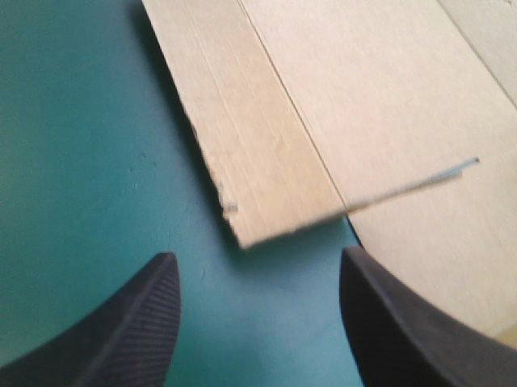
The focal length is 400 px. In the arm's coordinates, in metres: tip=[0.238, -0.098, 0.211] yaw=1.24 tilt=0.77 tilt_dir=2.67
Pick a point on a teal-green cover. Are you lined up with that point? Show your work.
Teal-green cover: at (81, 161)
Where the gripper would land, going straight down: (228, 311)
Offset right in the picture: about -0.102 m
Offset up in the picture: about 0.099 m
Picture right, in the arm's axes = (cos(yaw), sin(yaw)) = (cos(1.24), sin(1.24)) = (0.325, 0.946)
Picture up, in the arm's axes = (-sin(yaw), cos(yaw)) = (-0.946, 0.325)
Move = offset right * picture right + offset up * picture up = -0.102 * (0.325, 0.946) + 0.099 * (-0.946, 0.325) = (-0.127, -0.064) m
Target = tip + move = (0.238, -0.098) + (-0.127, -0.064) = (0.111, -0.162) m
Length of the move = sqrt((-0.127)^2 + (-0.064)^2) = 0.142 m
Lined up (within 0.02 m)? 0.142 >= 0.02, so no
